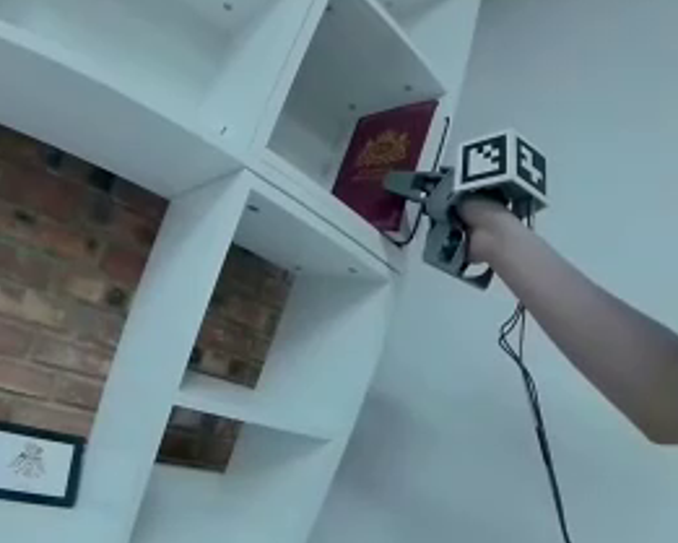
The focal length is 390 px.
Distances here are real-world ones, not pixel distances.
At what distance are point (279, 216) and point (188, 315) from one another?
16.8cm

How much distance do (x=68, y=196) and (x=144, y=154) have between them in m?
0.207

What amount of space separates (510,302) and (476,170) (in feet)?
1.621

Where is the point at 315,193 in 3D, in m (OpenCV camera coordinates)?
(-0.026, -0.093, 0.481)

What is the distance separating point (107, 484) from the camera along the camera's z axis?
375 mm

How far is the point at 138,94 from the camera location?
33.9cm

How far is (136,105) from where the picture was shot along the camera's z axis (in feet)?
1.126

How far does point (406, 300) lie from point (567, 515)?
23.44 inches

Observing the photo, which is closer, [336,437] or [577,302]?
[577,302]

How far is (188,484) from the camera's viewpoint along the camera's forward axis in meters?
0.582

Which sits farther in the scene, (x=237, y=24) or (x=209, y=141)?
(x=237, y=24)

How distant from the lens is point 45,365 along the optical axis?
1.654ft

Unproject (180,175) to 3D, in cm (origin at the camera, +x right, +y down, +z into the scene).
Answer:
(-19.6, -13.0, 48.5)

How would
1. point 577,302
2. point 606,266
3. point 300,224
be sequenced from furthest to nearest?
point 606,266 > point 300,224 > point 577,302

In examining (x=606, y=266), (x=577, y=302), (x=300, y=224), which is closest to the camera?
(x=577, y=302)

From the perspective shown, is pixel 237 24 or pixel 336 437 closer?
pixel 336 437

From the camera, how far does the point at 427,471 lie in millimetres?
778

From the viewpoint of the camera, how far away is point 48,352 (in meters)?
0.508

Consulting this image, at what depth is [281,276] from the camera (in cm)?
82.4

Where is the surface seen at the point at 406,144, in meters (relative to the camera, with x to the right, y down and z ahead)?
(0.101, -0.188, 0.603)

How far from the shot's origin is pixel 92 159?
496mm

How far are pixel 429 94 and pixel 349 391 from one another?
0.511m

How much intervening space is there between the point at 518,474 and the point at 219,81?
0.847 m
